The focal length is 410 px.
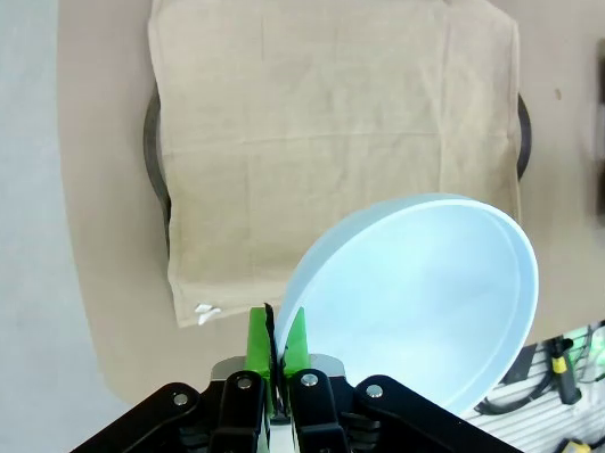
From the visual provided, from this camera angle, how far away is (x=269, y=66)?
393mm

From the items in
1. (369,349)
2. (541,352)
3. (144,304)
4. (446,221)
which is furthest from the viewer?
(541,352)

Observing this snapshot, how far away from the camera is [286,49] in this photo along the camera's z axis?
392 mm

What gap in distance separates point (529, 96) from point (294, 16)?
30.8 centimetres

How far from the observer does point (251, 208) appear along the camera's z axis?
42.3cm

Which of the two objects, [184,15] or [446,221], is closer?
[446,221]

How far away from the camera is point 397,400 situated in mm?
99

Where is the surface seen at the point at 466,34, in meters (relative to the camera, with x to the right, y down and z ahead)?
(0.185, -0.216, 0.408)

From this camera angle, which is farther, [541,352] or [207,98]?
[541,352]

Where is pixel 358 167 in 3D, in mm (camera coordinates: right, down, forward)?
(59, -62, 431)

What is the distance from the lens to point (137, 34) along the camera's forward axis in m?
0.374

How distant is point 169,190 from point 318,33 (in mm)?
220

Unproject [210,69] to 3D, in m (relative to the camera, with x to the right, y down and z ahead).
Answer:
(-0.092, -0.154, 0.383)

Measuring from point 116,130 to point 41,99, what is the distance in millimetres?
1014

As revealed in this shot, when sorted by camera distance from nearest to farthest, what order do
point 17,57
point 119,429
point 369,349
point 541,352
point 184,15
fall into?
point 119,429
point 369,349
point 184,15
point 541,352
point 17,57

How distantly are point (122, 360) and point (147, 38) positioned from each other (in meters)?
0.361

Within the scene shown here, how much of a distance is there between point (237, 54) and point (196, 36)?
4.5 centimetres

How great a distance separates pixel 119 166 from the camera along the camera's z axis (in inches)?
15.75

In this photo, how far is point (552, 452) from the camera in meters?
0.805

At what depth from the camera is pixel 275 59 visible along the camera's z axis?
1.288 ft

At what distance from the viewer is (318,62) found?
0.400 metres

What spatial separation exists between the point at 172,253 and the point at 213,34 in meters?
0.223

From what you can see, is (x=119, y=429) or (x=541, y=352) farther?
(x=541, y=352)
